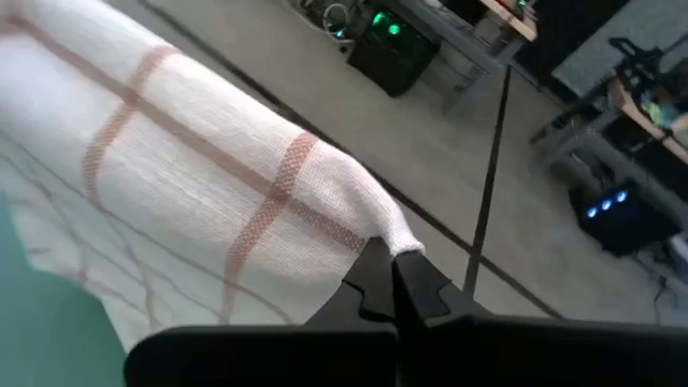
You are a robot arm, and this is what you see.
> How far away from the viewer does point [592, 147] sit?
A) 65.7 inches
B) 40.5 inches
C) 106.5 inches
C)
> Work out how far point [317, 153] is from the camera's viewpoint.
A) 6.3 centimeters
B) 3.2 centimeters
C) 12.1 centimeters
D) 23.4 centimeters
C)
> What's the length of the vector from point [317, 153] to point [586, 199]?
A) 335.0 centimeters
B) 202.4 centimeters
A)
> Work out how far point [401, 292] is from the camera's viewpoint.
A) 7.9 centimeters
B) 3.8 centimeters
A)
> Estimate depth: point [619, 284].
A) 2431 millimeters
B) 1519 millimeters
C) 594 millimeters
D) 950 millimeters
A)
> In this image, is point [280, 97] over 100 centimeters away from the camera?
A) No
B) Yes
B)
